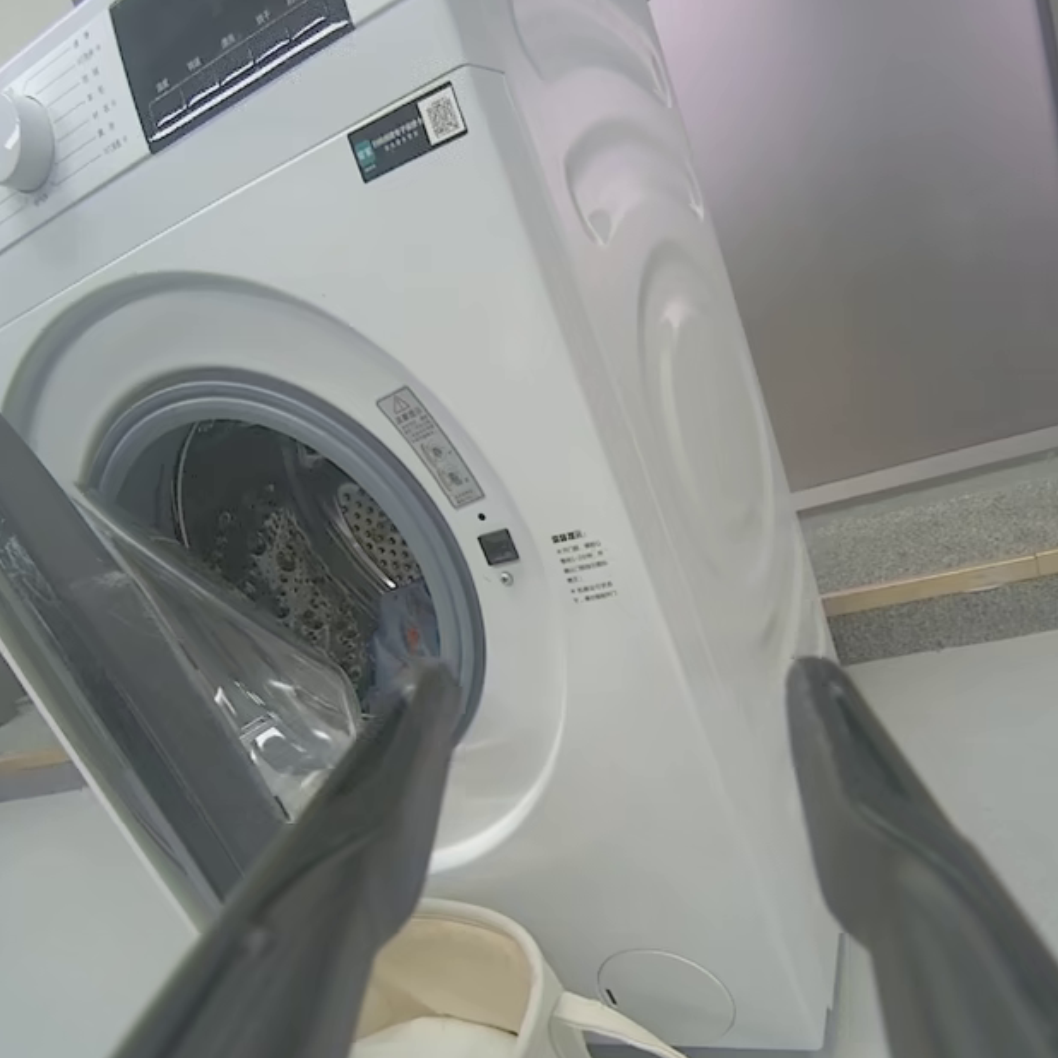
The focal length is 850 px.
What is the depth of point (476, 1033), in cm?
66.2
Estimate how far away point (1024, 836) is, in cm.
79.0
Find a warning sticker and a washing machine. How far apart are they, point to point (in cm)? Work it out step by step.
Warning sticker: at (404, 411), depth ≈ 51.1 cm
Washing machine: at (291, 252), depth ≈ 47.7 cm
Difference across the image ≈ 10.1 cm
Depth difference = 51.1 - 47.7 = 3.4 cm
Total distance = √(difference across the image² + depth difference²) = √(10.1² + 3.4²) = 10.7 cm
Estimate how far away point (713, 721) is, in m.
0.542
